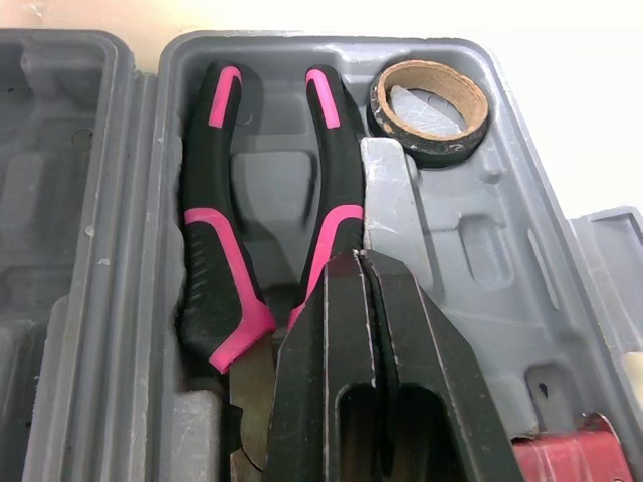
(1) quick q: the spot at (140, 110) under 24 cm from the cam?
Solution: Yep
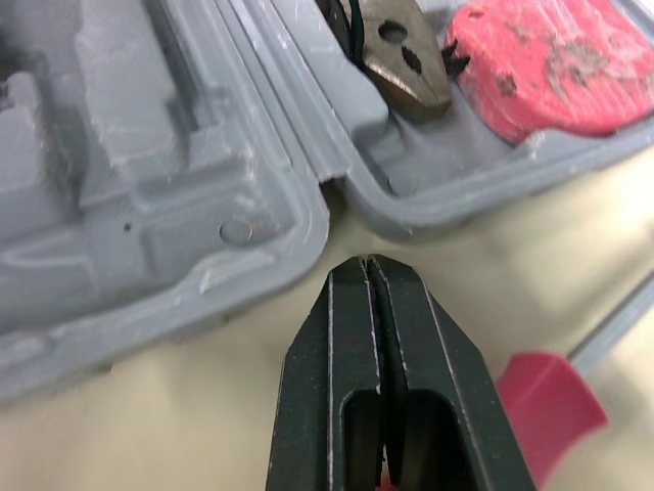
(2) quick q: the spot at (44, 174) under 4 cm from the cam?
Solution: Nope
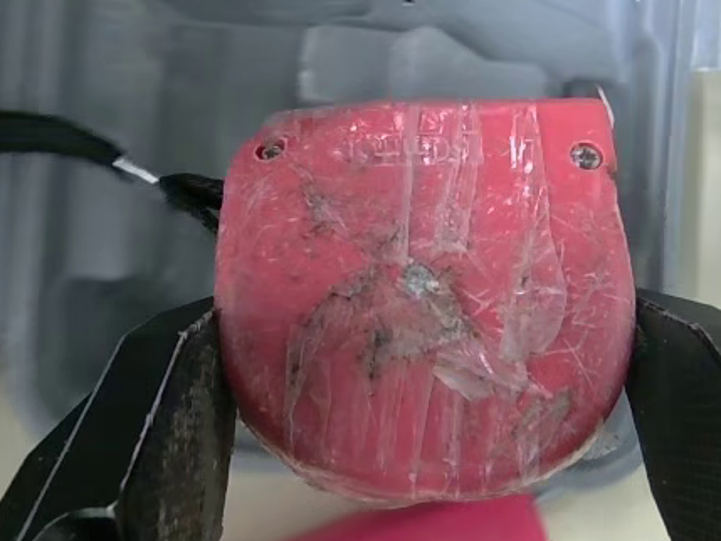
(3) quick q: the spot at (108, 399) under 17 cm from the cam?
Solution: Yep
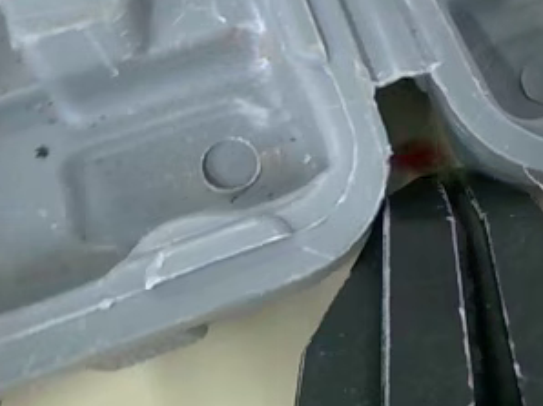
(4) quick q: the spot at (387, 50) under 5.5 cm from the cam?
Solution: Nope
